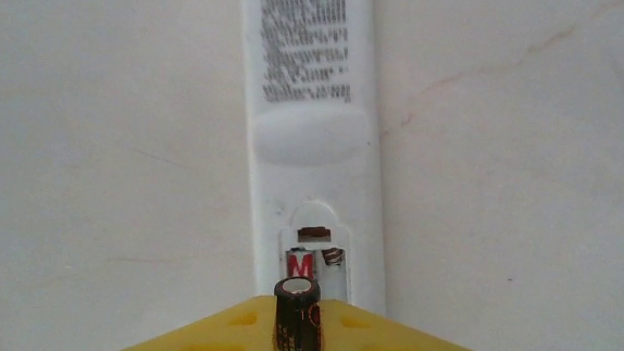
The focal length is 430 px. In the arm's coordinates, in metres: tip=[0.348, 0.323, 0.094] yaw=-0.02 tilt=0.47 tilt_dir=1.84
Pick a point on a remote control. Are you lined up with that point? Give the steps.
Remote control: pixel (308, 123)
Spot straight below the gripper: (300, 318)
Offset right in the image ≈ -0.005 m
Offset up in the image ≈ 0.048 m
Image right, in the arm's axes = (cos(yaw), sin(yaw)) = (cos(-0.02), sin(-0.02)) = (1.000, -0.020)
Image up, in the arm's axes = (-sin(yaw), cos(yaw)) = (0.020, 1.000)
Move = offset right × image right + offset up × image up = -0.005 × (1.000, -0.020) + 0.048 × (0.020, 1.000) = (-0.004, 0.048) m
Target = tip + move = (0.348, 0.323) + (-0.004, 0.048) = (0.344, 0.371) m
Distance to move = √((-0.004)² + 0.048²) = 0.048 m
Lined up (within 0.02 m)? 0.048 ≥ 0.02, so no
